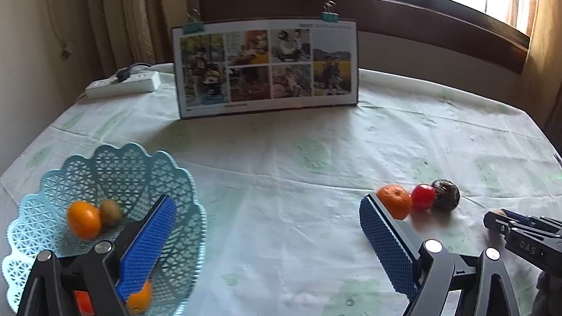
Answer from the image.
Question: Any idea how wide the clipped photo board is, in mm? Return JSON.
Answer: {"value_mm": 140}

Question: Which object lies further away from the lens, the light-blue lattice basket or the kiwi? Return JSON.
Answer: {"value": "light-blue lattice basket"}

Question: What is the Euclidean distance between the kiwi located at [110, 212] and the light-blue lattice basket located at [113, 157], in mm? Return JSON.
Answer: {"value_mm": 60}

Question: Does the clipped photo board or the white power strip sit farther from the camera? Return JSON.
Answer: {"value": "white power strip"}

